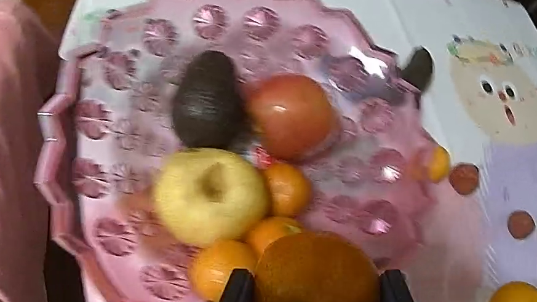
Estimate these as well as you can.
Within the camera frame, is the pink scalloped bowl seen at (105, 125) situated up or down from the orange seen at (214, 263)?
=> up
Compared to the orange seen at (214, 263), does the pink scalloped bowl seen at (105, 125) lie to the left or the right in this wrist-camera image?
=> left
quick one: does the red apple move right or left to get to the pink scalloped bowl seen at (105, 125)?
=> left
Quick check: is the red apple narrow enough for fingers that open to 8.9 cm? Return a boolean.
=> true
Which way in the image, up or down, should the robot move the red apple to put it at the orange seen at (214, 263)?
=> down
